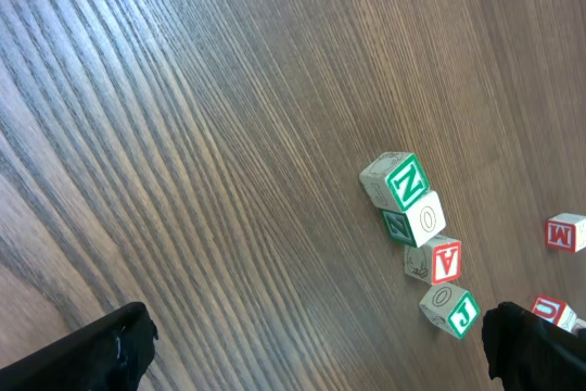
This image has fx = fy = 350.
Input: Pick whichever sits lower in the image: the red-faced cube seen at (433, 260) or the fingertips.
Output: In the image, the fingertips appear lower than the red-faced cube seen at (433, 260).
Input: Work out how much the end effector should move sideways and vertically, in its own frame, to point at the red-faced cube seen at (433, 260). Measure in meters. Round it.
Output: The gripper should go 0.08 meters right and 0.08 meters down.
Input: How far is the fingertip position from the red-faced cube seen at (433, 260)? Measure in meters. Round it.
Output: 0.18 meters away.
